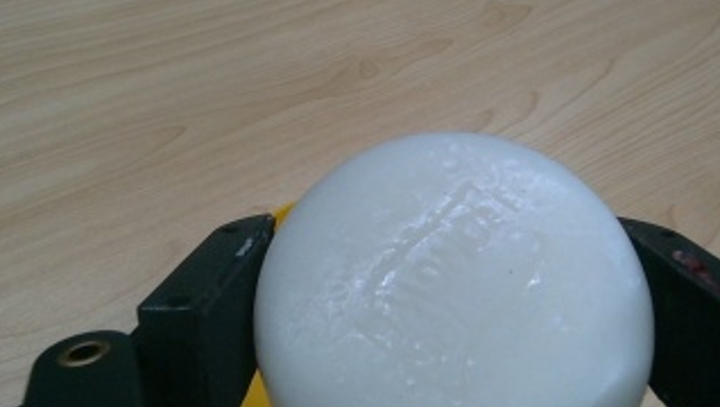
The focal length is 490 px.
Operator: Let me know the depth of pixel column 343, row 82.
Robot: 0.278 m
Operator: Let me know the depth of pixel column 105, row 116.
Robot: 0.258 m
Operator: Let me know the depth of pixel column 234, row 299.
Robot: 0.077 m
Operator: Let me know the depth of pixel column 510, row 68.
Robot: 0.291 m
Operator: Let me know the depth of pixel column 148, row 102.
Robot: 0.264 m
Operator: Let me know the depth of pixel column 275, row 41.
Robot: 0.291 m
